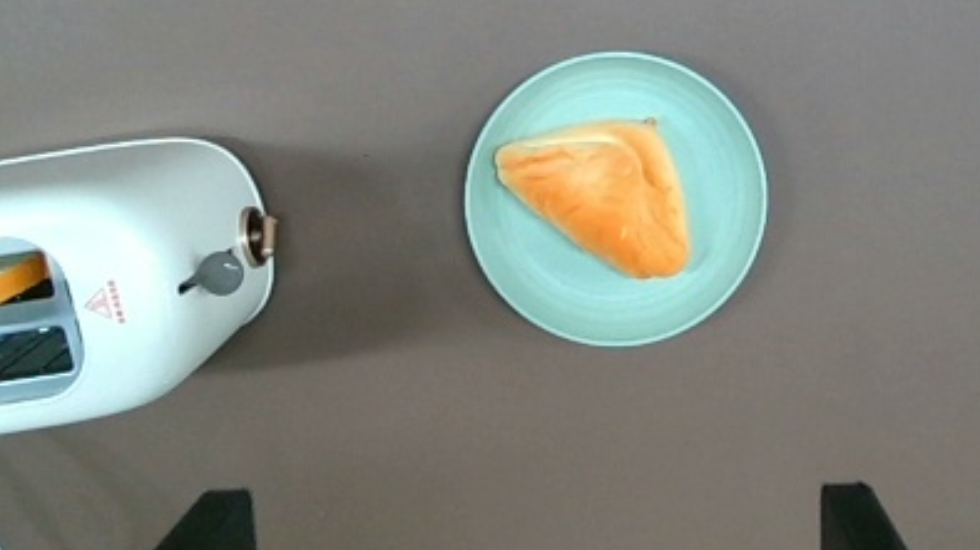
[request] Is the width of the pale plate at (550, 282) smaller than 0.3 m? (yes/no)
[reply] yes
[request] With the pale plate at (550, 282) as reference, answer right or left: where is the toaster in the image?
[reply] left
